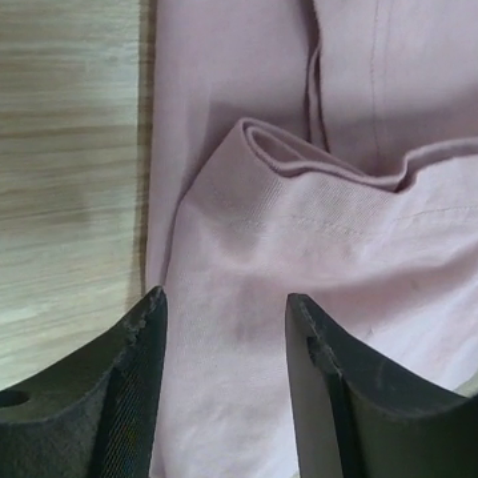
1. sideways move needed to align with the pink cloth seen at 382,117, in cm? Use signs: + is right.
5.3
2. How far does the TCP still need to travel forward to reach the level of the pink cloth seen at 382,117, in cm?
6.4
